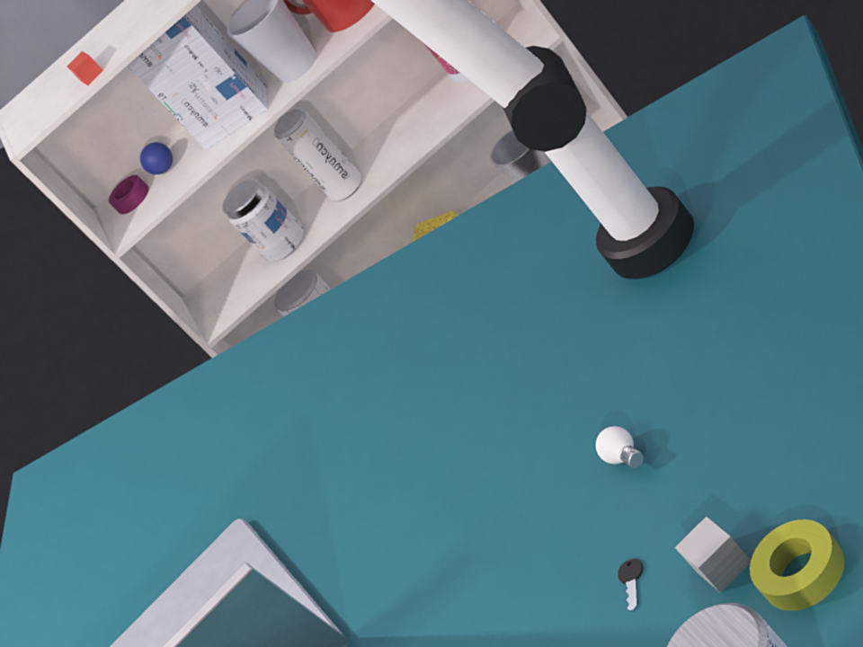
Question: Quick one: depth of the bulb at x=618, y=447? I need it in m.
Answer: 1.51

Question: Along the viewing direction, how far away is the key at x=630, y=580? I need it in m.
Answer: 1.44

Question: Could you tell me how far apart the key at x=630, y=580 and the spot at pixel x=753, y=583 really are? I need it in m.
Answer: 0.12

Question: How much distance separates the camera from the cube at x=713, y=553? I need it in m.
Answer: 1.37

Question: Would the spot at pixel x=177, y=642 be farther from the viewpoint than the spot at pixel x=787, y=210? True or false?
Answer: false

Question: From the camera, how far is the spot at pixel x=70, y=22? I need it in m.
Answer: 4.46

Question: Which one is closer to the lens, the spot at pixel x=608, y=118 or the spot at pixel x=753, y=583, in this image?
Answer: spot at pixel x=753, y=583

Question: Is the spot at pixel x=312, y=599 less than 2 m away from where the picture was taken? True or false?
Answer: true

